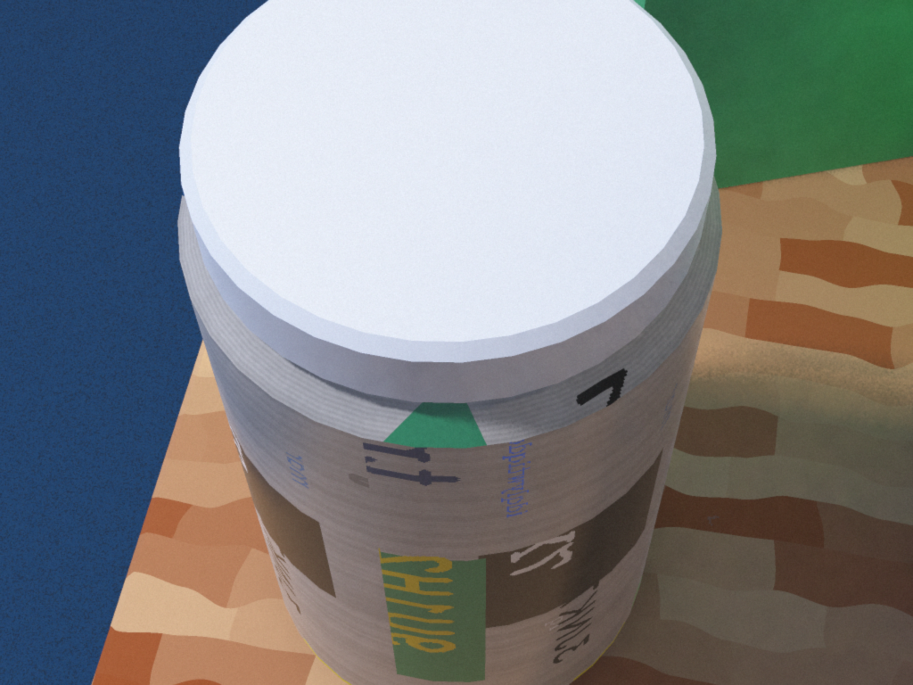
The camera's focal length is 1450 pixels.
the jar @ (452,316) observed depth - 7.6 in
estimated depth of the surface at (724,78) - 14.0 in
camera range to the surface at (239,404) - 9.0 in
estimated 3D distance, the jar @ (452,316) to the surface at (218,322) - 1.6 in
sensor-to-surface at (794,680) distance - 12.7 in
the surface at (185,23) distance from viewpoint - 51.7 in
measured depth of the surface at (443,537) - 9.2 in
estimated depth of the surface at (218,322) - 8.5 in
